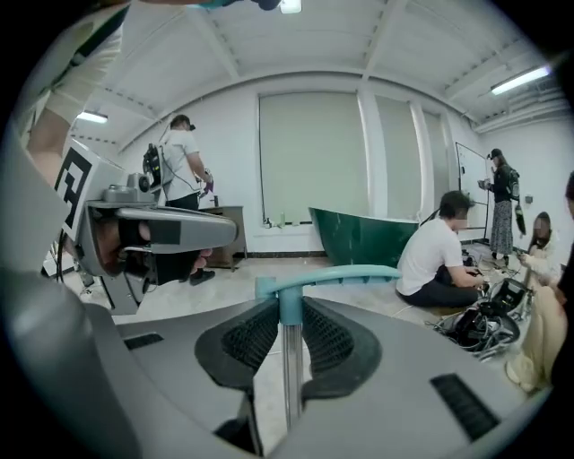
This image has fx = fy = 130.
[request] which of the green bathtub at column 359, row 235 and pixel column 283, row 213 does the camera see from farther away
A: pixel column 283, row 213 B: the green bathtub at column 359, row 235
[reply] A
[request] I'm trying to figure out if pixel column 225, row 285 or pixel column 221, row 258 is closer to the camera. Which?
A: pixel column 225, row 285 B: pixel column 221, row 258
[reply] A
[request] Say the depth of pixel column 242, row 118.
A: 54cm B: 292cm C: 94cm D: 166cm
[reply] D
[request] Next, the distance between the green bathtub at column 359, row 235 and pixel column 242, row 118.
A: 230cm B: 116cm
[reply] A
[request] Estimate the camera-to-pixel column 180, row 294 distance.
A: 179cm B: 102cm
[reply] B
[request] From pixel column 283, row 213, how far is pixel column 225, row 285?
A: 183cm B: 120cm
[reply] B
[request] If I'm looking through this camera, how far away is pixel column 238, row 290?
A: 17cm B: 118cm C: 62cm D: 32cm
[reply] B
